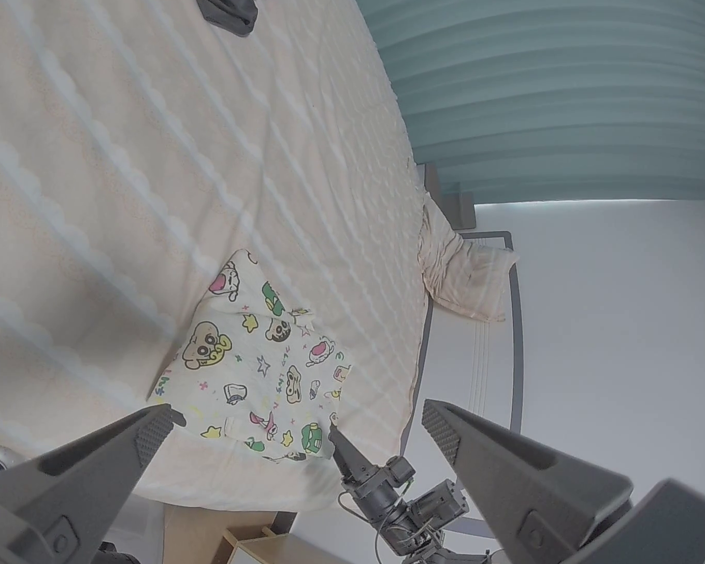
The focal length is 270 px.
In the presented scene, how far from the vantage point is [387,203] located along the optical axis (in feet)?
2.658

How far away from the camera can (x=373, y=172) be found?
712mm

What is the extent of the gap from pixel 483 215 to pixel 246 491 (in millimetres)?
1867

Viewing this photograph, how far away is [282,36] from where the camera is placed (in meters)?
0.360

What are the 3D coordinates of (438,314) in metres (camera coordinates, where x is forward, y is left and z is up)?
(1.319, -0.424, -0.157)

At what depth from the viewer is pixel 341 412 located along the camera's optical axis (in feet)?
1.767

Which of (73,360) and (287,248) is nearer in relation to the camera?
(73,360)

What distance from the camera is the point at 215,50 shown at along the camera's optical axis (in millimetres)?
243

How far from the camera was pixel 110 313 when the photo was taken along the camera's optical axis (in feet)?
0.530

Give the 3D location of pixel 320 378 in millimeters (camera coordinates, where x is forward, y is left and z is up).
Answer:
(399, 45, -149)

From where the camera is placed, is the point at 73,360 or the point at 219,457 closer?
the point at 73,360

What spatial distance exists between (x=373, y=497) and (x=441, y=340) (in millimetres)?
993

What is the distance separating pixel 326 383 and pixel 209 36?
0.528m

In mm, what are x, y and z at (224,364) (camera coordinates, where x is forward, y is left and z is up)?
(239, 125, -83)

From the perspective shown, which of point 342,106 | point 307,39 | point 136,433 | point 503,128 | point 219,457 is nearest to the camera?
point 136,433

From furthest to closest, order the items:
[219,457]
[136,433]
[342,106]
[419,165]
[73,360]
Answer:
[419,165]
[342,106]
[219,457]
[73,360]
[136,433]

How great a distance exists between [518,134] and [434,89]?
1.773 ft

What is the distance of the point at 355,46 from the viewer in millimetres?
685

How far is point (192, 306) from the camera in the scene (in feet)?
0.781

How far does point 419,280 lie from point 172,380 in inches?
43.24

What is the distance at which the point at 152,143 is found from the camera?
0.621 feet

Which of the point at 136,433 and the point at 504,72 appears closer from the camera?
the point at 136,433

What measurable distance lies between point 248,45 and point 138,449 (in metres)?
0.475
